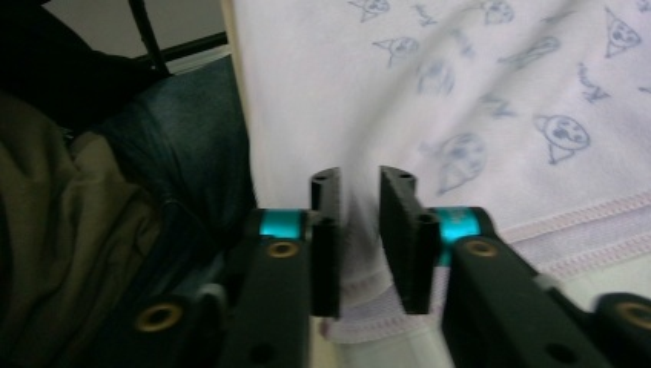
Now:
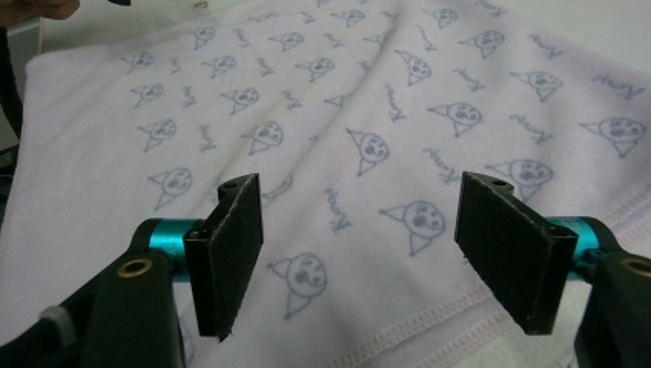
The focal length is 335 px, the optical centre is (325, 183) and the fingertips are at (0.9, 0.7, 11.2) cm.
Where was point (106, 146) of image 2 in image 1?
[321, 16]
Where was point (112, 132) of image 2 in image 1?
[324, 5]
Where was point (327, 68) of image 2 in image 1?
out of view
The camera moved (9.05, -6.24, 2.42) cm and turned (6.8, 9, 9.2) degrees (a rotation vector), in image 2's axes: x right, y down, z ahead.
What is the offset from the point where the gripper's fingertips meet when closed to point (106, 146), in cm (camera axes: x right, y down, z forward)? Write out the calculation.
In image 1: (321, 16)
Lens distortion: small
Without the rotation = (321, 16) rotated by (-6.8, -9, -9.2) degrees = (247, 67)
Disparity in x = 247 - 106 = 141 px
Pixels from centre = 247 - 325 = -78 px
Depth = (focal length * move right - pixels from centre * move ahead) / disparity = (335 * 9.05 - (-78) * 2.42) / 141 = (3031.75 - (-188.76)) / 141 = 3220.51 / 141 = 22.8 cm
Right of the camera = (x - centre x) * depth / focal length = (106 - 325) * 22.8 / 335 = -14.9 cm
Down from the camera = (y - centre y) * depth / focal length = (146 - 183) * 22.8 / 335 = -2.5 cm
From the fingertips = (right, down, depth) - fingertips = (-14.9, -2.5, 22.8) - (0.9, 0.7, 11.2) = (-15.8, -3.2, 11.6) cm
If I closed now, would that point be between the fingertips? no
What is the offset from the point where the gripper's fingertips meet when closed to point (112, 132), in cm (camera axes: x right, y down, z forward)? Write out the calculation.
In image 1: (324, 5)
Lens distortion: small
Without the rotation = (324, 5) rotated by (-6.8, -9, -9.2) degrees = (248, 57)
Disparity in x = 248 - 112 = 136 px
Pixels from centre = 248 - 325 = -77 px
Depth = (focal length * move right - pixels from centre * move ahead) / disparity = (335 * 9.05 - (-77) * 2.42) / 136 = (3031.75 - (-186.34)) / 136 = 3218.09 / 136 = 23.7 cm
Right of the camera = (x - centre x) * depth / focal length = (112 - 325) * 23.7 / 335 = -15.1 cm
Down from the camera = (y - centre y) * depth / focal length = (132 - 183) * 23.7 / 335 = -3.6 cm
From the fingertips = (right, down, depth) - fingertips = (-15.1, -3.6, 23.7) - (0.9, 0.7, 11.2) = (-16.0, -4.3, 12.5) cm
If I closed now, would that point be between the fingertips? no
